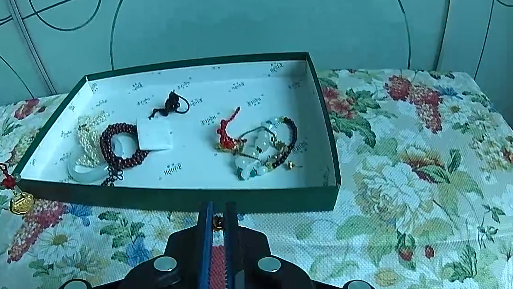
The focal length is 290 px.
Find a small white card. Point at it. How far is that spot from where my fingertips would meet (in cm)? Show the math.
Where the fingertips would meet: at (221, 216), depth ~ 12.9 cm
Small white card: at (154, 133), depth ~ 31.5 cm
Forward = object depth - fingertip depth = 31.5 - 12.9 = 18.6 cm
Right of the fingertips ~ -7.3 cm
Down from the fingertips ~ -4.0 cm
Straight-line distance = sqrt(forward**2 + right**2 + down**2) = sqrt(18.6**2 + (-7.3)**2 + (-4.0)**2) = 20.4 cm
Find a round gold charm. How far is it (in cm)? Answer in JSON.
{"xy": [22, 203], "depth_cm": 27.7}
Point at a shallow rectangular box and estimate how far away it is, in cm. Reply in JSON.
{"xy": [185, 175], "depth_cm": 27.5}
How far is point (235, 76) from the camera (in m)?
0.381
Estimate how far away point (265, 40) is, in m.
0.404
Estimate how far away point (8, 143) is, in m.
0.376
